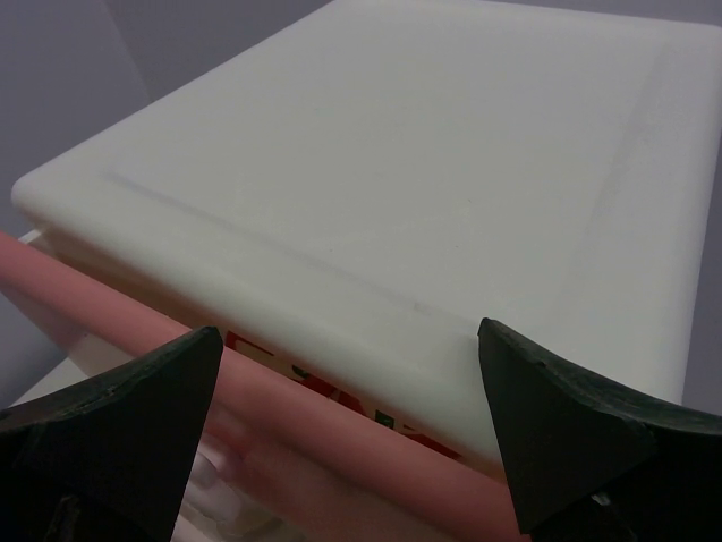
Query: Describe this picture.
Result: A large white object with a smooth, rounded-edged top sits behind a pinkish-red bar or rim, with two black gripper fingers in the foreground.
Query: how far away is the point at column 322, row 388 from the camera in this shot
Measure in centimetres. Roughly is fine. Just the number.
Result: 15
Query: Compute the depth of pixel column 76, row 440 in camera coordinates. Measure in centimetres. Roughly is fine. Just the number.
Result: 8
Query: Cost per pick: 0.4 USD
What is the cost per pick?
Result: The cost per pick is 0.4 USD.
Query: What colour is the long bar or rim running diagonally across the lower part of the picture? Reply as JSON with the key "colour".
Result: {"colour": "pinkish red"}
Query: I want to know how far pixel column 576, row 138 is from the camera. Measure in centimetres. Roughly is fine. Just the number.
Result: 22
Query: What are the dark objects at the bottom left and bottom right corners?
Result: The gripper's fingers
